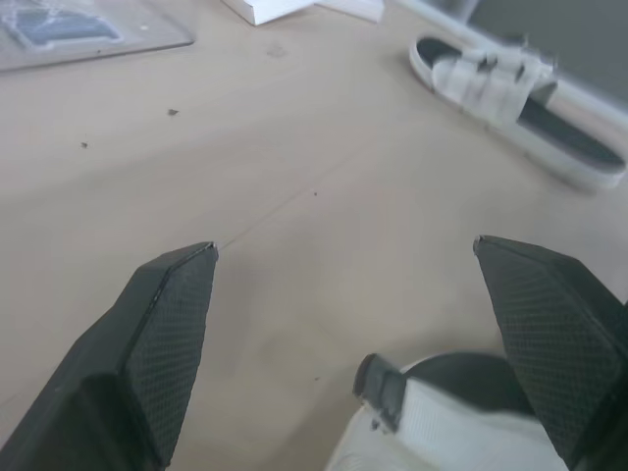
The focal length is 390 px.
From where this photo was taken, how far away is the surface at 558,357? Tell me briefly.
=> Depth: 2.8 inches.
Check whether the distance from the camera to the surface at 21,33 exceeds 7.1 inches. Yes or no?
=> Yes
Is it the surface at 184,318 or the surface at 484,112 that's closer to the camera? Tell me briefly.
=> Going with the surface at 184,318.
How far off is the surface at 527,377 from whoever took this picture? Tell me briefly.
=> About 3.2 inches.
i need the depth for the surface at 585,328
Answer in a sentence.
=> That's 2.5 inches.
How far back from the lens is the surface at 569,365? Answer in a sentence.
=> The surface at 569,365 sits about 2.6 inches away.
Report the point-to-point distance between the surface at 184,318 and the surface at 21,33. Tell me briefly.
=> Looks like 14.0 inches.
